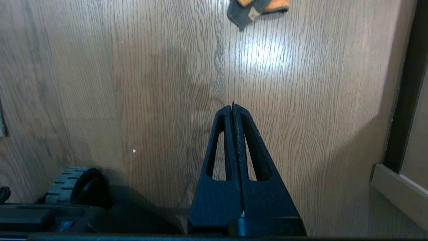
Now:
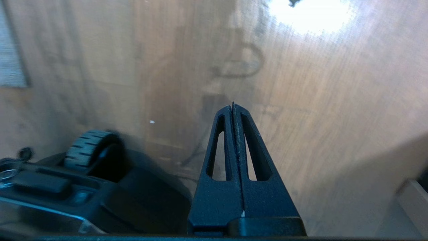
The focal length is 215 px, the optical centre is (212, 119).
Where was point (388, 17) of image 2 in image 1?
[314, 31]
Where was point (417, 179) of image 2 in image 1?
[382, 162]
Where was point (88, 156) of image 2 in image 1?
[70, 190]
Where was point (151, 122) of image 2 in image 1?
[134, 150]
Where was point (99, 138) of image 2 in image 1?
[81, 171]
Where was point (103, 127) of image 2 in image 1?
[85, 164]
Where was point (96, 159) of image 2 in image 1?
[79, 193]
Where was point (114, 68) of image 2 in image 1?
[94, 103]
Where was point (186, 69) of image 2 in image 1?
[162, 94]
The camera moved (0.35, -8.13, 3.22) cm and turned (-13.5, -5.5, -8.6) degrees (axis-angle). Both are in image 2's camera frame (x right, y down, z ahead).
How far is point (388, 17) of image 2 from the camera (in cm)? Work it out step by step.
Same point in image 1: (314, 31)
Lens distortion: too large to triangulate
Depth by eye ≈ 34.3 cm
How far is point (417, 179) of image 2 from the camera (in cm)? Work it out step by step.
Same point in image 1: (382, 162)
Lens distortion: too large to triangulate
Depth by eye ≈ 46.4 cm
